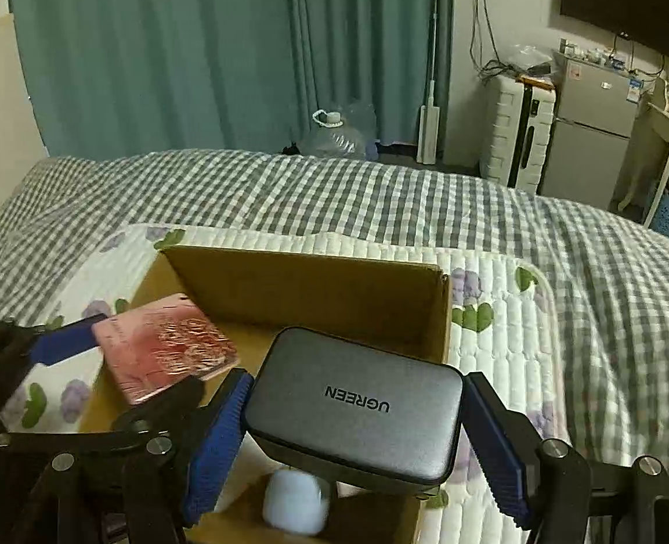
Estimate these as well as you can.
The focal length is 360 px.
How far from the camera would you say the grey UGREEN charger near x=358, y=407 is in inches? 3.7 in
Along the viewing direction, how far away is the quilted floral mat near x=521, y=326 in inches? 11.4 in
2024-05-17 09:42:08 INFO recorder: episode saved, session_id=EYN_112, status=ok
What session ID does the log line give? EYN_112
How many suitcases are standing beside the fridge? Just one
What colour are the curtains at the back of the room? The curtains are a bluish green.
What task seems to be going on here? Objects seem to be being put into or taken out of an open cardboard box on a bed.
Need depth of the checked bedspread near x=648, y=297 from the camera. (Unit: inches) 9.5 in
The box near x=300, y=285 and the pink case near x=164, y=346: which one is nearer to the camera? the pink case
